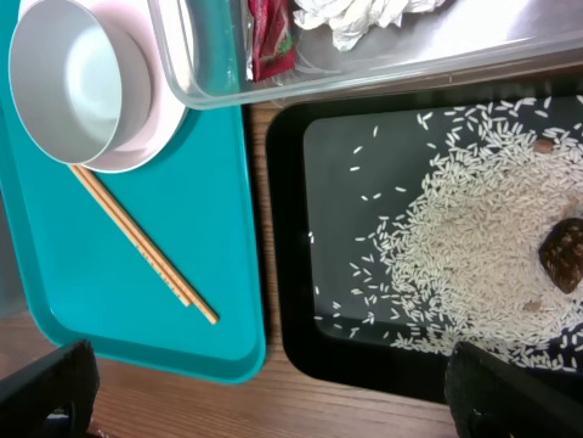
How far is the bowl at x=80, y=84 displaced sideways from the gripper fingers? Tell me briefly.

About 17.0 cm to the left, I think.

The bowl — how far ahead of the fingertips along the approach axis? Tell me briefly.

Looks like 29.2 cm.

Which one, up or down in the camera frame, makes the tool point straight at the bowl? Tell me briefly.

The gripper should go up.

